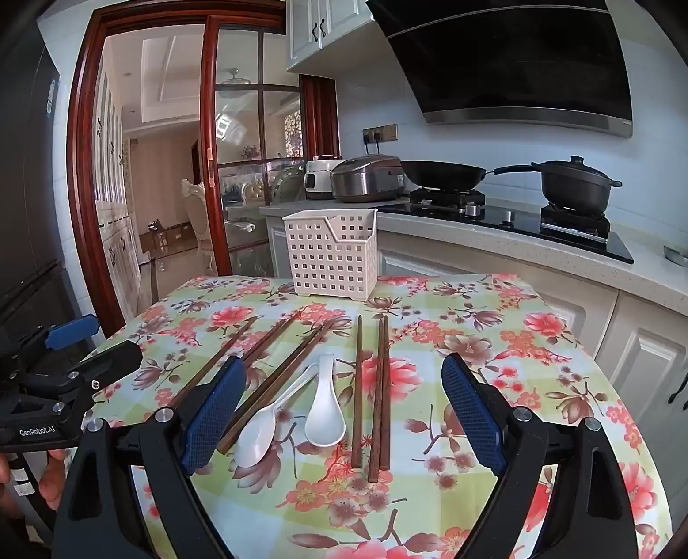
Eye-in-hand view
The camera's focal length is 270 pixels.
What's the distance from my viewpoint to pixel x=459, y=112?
88.1 centimeters
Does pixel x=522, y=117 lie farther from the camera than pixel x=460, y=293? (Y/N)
Y
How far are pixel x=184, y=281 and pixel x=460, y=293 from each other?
317.9 centimeters
